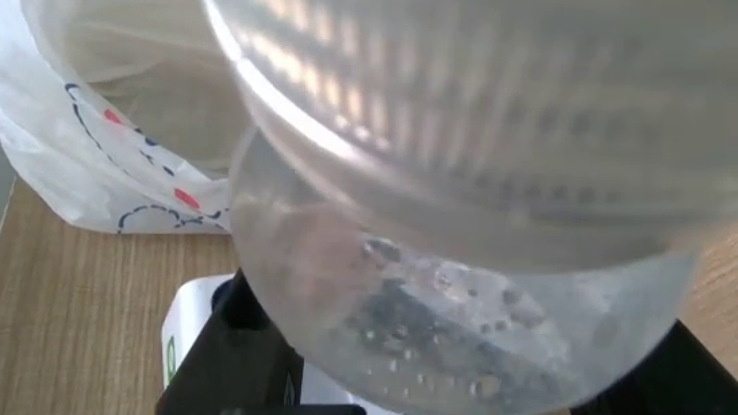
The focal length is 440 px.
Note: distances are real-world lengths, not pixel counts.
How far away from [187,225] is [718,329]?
0.393 meters

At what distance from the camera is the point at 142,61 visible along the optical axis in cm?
32.6

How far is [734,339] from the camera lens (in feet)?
1.064

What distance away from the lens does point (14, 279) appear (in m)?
0.204

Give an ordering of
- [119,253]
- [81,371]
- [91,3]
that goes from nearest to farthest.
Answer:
[81,371]
[119,253]
[91,3]

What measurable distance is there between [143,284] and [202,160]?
0.095m

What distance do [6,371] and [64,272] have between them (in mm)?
49

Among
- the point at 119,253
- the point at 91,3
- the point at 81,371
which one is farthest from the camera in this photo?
the point at 91,3

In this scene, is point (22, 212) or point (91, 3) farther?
point (91, 3)

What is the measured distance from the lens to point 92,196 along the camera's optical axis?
0.239m

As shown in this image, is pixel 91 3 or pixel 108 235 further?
pixel 91 3

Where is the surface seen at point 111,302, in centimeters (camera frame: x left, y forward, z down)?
(12.5, 21.6, 4.6)

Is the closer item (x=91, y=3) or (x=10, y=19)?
(x=10, y=19)

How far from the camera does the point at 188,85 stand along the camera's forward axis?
33.3 cm

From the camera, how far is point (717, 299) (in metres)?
0.337

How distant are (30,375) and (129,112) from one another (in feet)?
0.591

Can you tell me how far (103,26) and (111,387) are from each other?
237 mm

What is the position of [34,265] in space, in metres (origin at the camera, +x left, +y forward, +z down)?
(0.159, 0.212, 0.028)

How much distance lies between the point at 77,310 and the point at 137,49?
199mm

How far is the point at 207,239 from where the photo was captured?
263 millimetres

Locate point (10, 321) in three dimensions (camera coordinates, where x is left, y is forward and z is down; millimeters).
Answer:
(156, 194, 50)

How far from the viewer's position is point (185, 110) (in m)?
0.318

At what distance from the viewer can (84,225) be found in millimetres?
234
